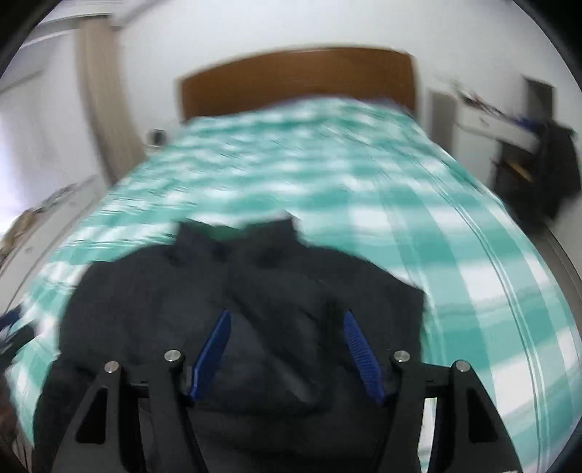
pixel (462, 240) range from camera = 12.7 inches
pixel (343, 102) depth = 42.6 inches
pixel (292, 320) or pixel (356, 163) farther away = Pixel (356, 163)
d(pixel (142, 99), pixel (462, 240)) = 100.6 inches
